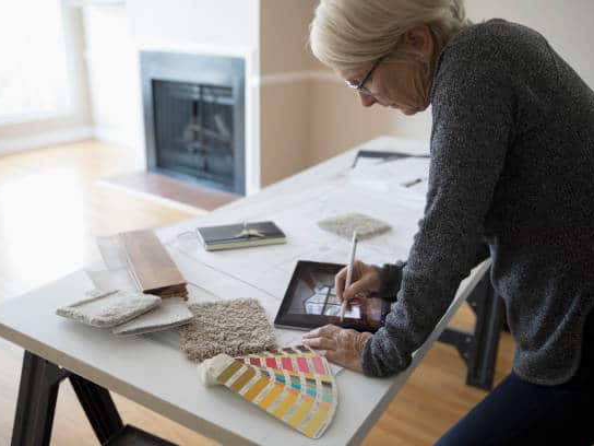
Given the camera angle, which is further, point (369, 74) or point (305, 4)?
point (305, 4)

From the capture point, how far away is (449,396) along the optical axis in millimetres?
1878

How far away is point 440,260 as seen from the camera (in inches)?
30.0

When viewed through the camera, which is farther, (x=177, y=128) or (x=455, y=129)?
(x=177, y=128)

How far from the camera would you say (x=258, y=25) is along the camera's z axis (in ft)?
10.8

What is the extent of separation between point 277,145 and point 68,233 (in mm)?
1421

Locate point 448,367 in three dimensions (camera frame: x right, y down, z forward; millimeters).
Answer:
(544, 520, 2023)

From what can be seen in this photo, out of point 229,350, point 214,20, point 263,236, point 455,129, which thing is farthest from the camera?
point 214,20

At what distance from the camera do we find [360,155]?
6.63 ft

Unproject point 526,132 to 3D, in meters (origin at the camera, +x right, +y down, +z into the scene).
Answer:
(0.31, -0.12, 0.76)

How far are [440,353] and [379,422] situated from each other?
0.49 meters

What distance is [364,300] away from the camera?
1.03 metres

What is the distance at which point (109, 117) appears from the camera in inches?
206

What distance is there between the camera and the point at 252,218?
1.44 meters

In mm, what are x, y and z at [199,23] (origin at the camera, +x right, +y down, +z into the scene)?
(-625, -1273, 3561)

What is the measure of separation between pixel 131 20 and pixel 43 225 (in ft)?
5.41

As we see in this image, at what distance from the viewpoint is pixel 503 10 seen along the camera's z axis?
3.09 meters

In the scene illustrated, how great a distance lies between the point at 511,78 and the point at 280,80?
2944mm

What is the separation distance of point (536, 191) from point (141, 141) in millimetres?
3860

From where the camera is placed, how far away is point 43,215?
3.36 m

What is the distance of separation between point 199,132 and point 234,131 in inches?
14.8

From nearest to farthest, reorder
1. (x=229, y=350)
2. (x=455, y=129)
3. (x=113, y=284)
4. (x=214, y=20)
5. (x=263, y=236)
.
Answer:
(x=455, y=129) < (x=229, y=350) < (x=113, y=284) < (x=263, y=236) < (x=214, y=20)

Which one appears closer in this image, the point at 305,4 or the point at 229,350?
the point at 229,350
